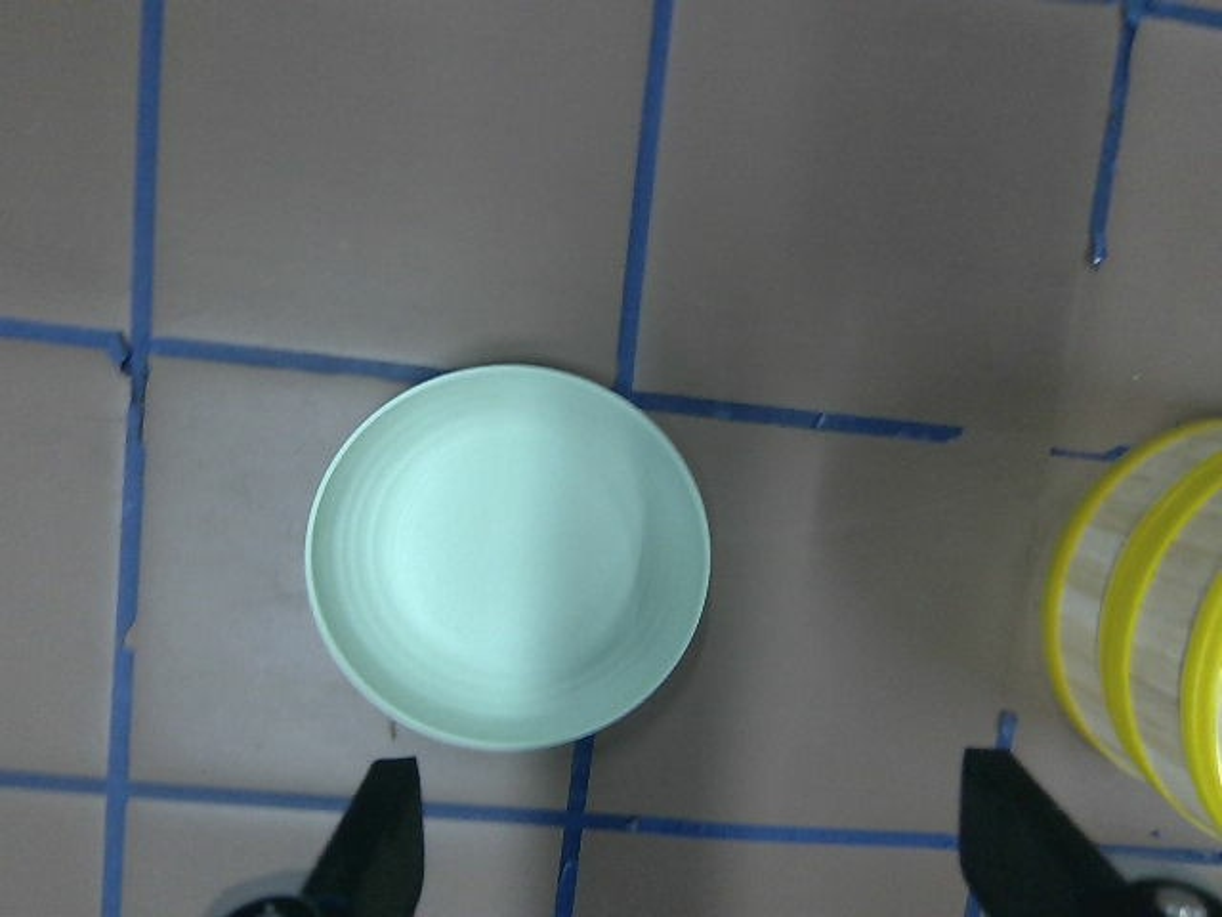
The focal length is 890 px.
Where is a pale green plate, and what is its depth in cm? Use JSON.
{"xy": [506, 539], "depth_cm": 47.7}
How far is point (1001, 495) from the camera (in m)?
0.50
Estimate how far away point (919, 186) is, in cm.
46.9
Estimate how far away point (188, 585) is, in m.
0.47
